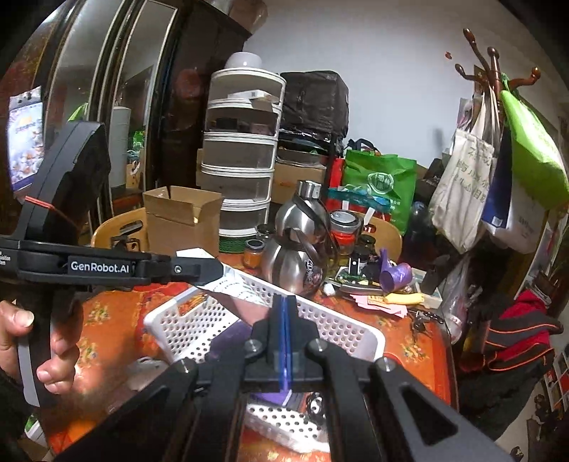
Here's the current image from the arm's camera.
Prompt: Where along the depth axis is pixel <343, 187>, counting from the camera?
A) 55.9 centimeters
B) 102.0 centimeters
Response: B)

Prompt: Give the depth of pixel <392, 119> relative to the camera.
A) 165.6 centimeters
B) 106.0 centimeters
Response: B)

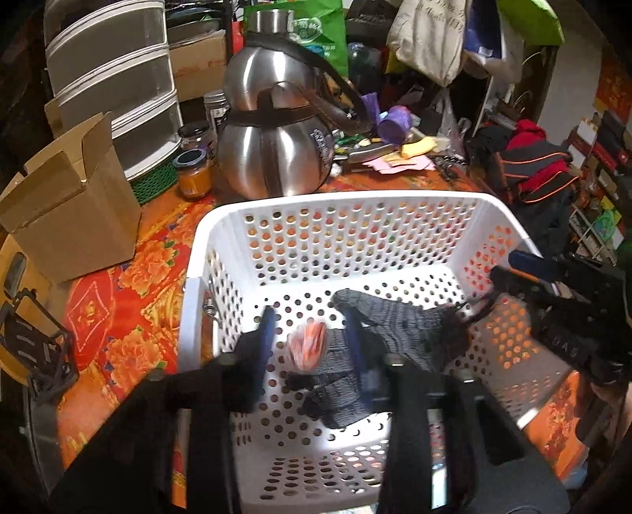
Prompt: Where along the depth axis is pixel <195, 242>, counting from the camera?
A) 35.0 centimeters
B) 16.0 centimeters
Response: B)

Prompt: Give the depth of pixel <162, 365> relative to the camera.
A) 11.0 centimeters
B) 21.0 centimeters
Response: B)

